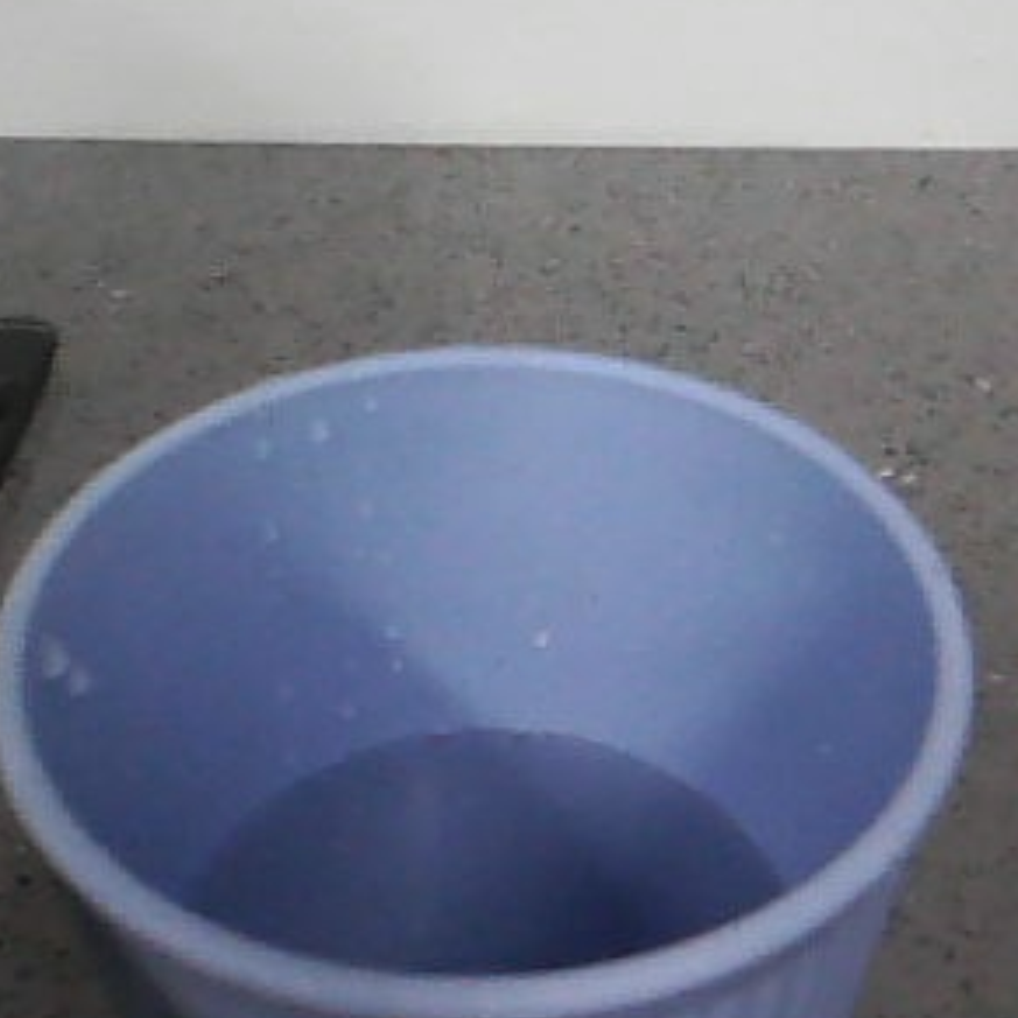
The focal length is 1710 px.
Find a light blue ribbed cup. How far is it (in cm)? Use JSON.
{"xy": [453, 543], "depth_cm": 19.4}
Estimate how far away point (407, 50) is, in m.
0.459
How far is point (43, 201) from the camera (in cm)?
44.6
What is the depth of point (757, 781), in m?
0.185
